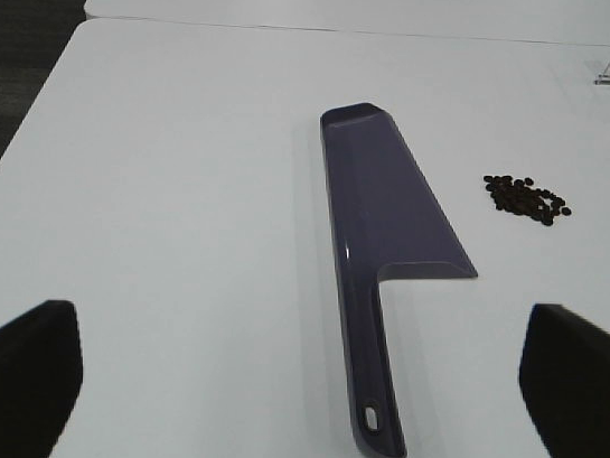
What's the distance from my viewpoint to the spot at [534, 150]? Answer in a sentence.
Along the camera's viewing axis, the spot at [534, 150] is 528 mm out.
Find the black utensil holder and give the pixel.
I'd need a view that shows the black utensil holder, and this one doesn't.
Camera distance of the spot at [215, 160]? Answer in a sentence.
The depth of the spot at [215, 160] is 501 mm.
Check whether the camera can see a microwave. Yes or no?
no
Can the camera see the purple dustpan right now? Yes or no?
yes
